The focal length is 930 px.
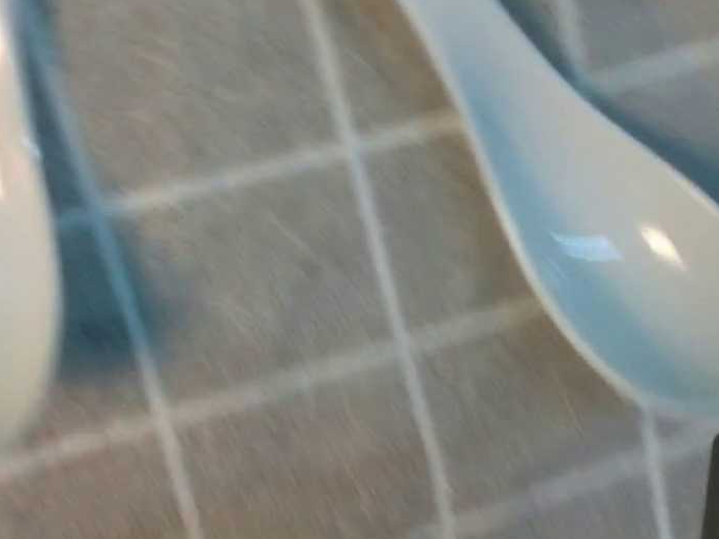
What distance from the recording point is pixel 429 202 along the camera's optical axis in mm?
187

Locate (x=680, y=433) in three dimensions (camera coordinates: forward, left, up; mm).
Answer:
(206, -72, -37)

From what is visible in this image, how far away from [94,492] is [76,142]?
6.8 cm

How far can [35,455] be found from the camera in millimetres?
185

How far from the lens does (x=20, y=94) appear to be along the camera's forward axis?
0.169 meters

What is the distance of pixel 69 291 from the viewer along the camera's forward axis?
0.180 m

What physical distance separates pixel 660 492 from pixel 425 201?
8.8cm

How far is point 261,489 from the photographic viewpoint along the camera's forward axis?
0.193 metres

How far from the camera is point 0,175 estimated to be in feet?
0.557

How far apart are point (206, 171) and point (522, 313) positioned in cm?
7.1

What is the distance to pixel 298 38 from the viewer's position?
17.7cm

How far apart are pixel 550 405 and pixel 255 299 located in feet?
0.221

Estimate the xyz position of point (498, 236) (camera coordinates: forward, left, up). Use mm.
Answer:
(190, -28, 7)

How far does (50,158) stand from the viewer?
0.175 metres

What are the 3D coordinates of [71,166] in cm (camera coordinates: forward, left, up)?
(17.6, 5.2, 1.9)

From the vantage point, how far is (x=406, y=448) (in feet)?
0.643

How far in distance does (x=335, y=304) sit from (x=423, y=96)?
0.045m

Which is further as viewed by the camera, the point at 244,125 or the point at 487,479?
the point at 487,479

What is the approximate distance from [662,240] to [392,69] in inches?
2.55
